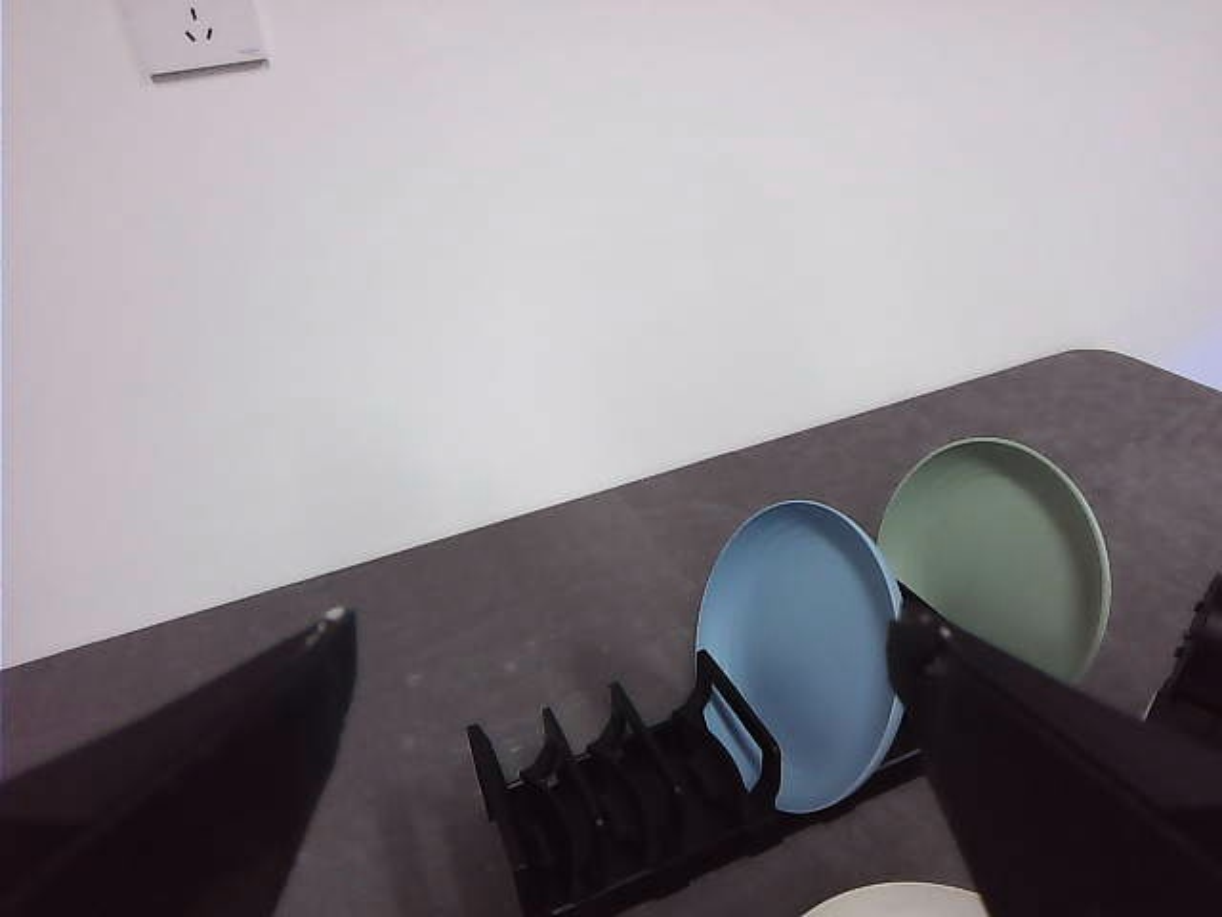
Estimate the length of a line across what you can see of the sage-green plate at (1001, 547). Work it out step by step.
Actual size ≈ 17.7 cm
Edges: (899, 485), (1111, 599)
Apparent size = √((1111 − 899)² + (599 − 485)²) = 241 px
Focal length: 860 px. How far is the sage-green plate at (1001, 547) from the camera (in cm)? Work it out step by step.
Depth = focal length × actual size / apparent size = 860 × 17.7 / 241 = 63.2 cm
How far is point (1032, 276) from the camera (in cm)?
107.0
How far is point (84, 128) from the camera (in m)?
0.655
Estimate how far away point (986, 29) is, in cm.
89.9
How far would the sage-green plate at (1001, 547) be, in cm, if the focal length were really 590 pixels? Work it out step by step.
Depth = focal length × actual size / apparent size = 590 × 17.7 / 241 = 43.3 cm
